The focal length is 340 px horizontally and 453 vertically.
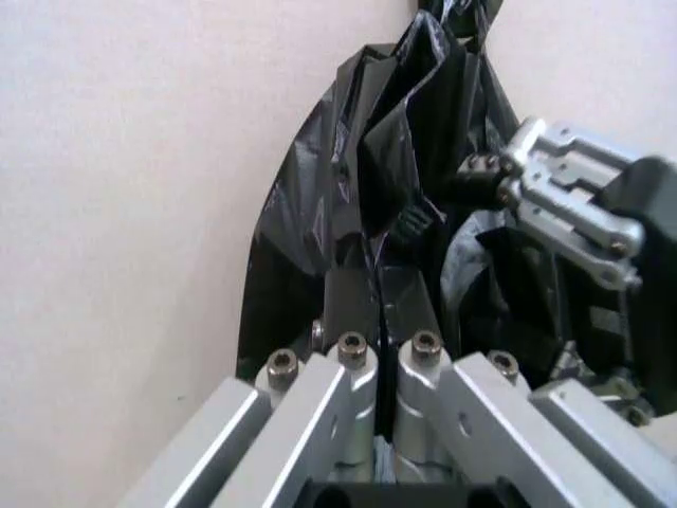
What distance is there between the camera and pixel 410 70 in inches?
5.79

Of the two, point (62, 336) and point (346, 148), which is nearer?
point (346, 148)

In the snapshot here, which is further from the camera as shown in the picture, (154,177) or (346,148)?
(154,177)

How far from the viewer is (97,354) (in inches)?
12.28

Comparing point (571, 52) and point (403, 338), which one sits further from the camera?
point (571, 52)

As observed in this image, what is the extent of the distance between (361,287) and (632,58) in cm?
40.3

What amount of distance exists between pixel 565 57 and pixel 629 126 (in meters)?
0.12

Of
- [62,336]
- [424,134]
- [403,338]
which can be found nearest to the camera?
[403,338]

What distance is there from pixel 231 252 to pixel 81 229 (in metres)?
0.12

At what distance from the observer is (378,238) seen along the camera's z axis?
0.454ft

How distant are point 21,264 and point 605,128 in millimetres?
561

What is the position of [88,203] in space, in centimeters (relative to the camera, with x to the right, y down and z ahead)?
(-19.2, -3.1, 26.4)

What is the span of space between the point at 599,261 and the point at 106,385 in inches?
15.25

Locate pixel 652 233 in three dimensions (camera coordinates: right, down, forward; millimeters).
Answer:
(118, -6, 127)

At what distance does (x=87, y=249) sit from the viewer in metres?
0.28

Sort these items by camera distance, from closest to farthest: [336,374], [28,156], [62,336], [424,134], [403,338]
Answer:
[336,374] < [403,338] < [424,134] < [28,156] < [62,336]

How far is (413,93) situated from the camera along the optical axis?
13.4cm

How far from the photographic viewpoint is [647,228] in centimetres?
12.8

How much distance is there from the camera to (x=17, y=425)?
317 millimetres

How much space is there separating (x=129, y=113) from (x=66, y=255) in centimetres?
10.4

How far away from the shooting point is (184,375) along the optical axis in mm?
345

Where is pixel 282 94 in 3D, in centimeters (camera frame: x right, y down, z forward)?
(-4.2, -9.7, 27.3)

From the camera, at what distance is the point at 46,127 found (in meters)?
0.24
